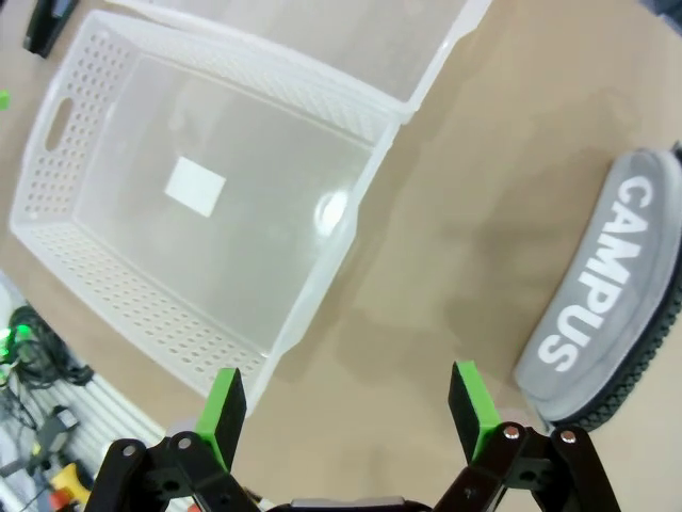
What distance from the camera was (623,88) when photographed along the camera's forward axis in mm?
234

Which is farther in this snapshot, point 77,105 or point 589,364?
point 77,105

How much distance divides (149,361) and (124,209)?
145mm

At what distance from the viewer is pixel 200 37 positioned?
0.219 meters

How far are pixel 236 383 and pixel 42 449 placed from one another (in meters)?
0.719

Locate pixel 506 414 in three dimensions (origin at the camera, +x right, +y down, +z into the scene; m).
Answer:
(0.128, 0.120, 0.268)

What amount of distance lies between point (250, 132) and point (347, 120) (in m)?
0.089

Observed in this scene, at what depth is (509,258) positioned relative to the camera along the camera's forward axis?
265mm

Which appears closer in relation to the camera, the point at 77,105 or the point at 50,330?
the point at 77,105

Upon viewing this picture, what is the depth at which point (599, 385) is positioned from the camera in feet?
0.582

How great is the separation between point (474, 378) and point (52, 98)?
1.202 feet

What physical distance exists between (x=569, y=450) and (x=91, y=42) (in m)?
0.404

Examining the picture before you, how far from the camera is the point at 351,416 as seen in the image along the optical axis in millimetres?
298

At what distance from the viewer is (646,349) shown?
6.41 inches

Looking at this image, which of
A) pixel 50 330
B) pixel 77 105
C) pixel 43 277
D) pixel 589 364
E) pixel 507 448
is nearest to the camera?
pixel 507 448

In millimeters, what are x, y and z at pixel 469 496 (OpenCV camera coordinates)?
(28, 52, 72)

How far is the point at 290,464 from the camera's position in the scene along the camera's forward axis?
313 mm

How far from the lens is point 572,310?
0.766 ft

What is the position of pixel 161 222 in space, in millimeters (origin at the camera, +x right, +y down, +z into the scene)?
(-158, -34, 311)

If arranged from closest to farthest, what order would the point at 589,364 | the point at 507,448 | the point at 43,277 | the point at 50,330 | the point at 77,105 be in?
the point at 507,448 < the point at 589,364 < the point at 77,105 < the point at 43,277 < the point at 50,330

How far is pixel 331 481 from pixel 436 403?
12.1 centimetres

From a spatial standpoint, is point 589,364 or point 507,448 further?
point 589,364

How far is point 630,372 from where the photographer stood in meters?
0.167
